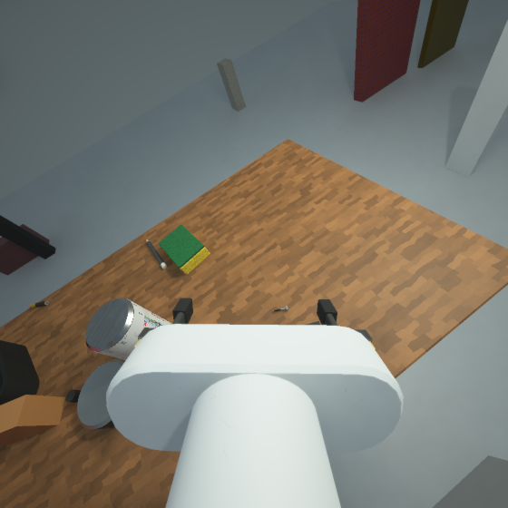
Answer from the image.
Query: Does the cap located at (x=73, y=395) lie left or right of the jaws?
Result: left
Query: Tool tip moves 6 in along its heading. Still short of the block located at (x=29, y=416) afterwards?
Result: no
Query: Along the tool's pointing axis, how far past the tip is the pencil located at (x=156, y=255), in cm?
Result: 31.2 cm
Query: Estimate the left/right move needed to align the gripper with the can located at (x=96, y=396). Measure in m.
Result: 0.221 m to the left
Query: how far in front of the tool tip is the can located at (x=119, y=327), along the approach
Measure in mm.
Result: 76 mm
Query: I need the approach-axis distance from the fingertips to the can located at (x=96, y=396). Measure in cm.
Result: 9.2 cm
